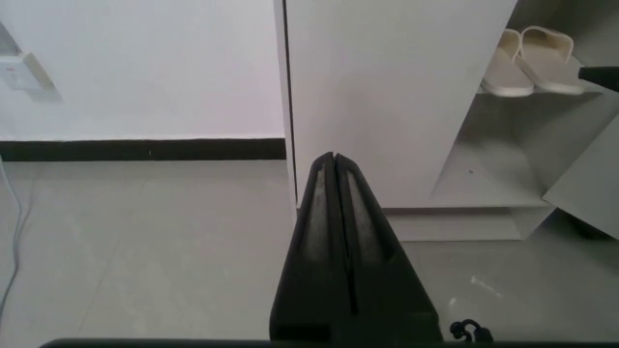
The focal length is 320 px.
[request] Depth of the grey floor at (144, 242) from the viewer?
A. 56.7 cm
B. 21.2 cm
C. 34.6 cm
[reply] A
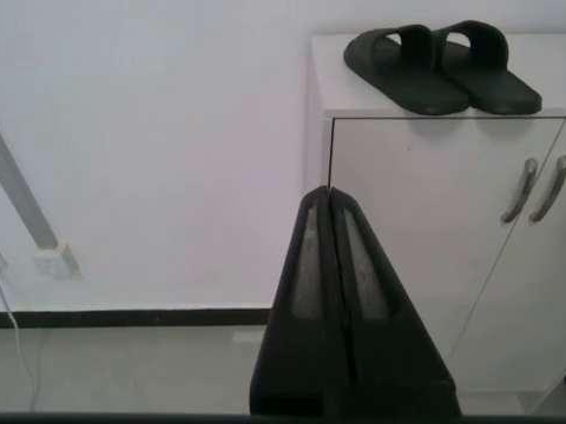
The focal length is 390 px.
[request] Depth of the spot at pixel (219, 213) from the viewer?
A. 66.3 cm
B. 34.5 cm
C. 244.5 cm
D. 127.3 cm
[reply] A
